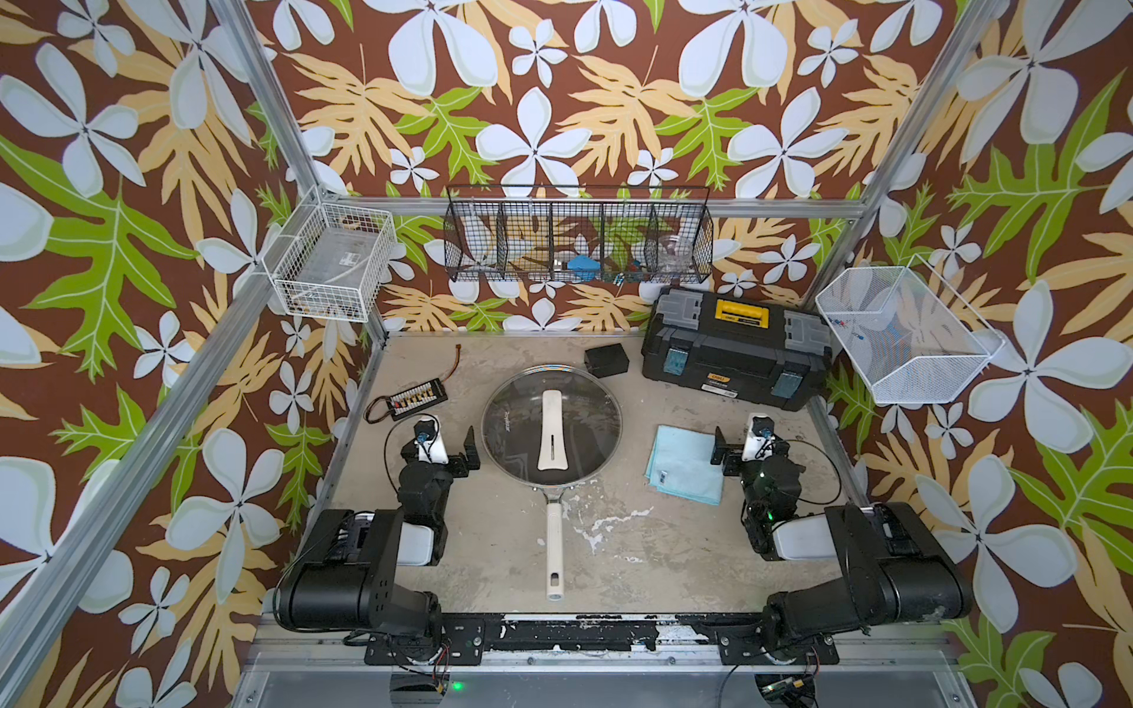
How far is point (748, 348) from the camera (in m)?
0.97
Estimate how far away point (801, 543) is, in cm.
62.1
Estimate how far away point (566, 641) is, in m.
0.76
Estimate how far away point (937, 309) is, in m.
0.77
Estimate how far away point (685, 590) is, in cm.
81.4
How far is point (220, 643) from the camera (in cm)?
67.8
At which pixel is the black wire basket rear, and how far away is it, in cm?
(553, 232), 98.6 cm
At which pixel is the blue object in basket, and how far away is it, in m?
(585, 267), 0.964 m
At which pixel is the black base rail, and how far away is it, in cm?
(737, 638), 75.6 cm
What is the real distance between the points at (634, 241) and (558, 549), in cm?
68.6
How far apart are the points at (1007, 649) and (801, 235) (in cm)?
84.5
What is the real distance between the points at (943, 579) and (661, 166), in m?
0.81
